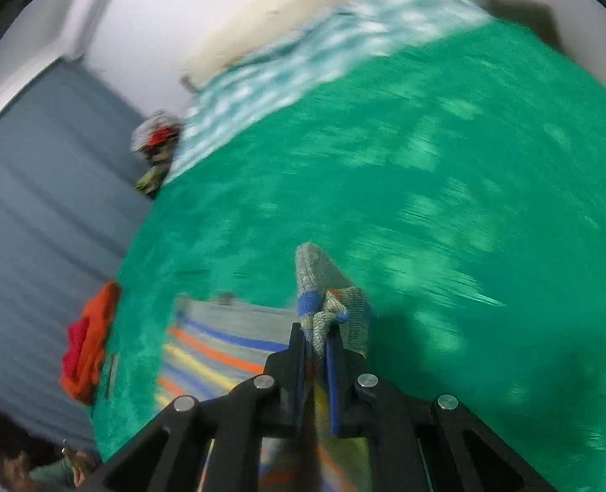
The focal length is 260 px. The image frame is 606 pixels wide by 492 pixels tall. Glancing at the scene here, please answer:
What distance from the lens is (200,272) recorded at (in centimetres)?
44.4

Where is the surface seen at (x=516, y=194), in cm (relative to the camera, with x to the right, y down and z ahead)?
(17.8, -4.7, 15.9)

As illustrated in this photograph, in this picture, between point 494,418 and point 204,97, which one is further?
point 204,97

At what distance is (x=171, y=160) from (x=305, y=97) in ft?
5.901

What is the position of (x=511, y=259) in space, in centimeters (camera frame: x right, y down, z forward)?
(14.9, 0.7, 14.2)

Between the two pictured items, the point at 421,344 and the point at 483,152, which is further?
the point at 483,152

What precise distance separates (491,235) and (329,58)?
3.130 ft

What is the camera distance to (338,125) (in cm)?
42.8

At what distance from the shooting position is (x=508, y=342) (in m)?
0.117

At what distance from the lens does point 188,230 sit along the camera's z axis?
0.620 metres

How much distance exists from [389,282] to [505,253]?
9.8 centimetres

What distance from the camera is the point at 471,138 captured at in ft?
0.727

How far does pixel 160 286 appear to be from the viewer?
0.555m

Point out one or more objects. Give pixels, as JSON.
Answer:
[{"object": "shirt", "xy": [326, 303]}]

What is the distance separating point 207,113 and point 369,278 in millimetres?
1522

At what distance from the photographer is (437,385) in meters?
0.132

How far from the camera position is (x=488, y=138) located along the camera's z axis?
20.6 centimetres

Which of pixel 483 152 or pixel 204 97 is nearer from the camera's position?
pixel 483 152
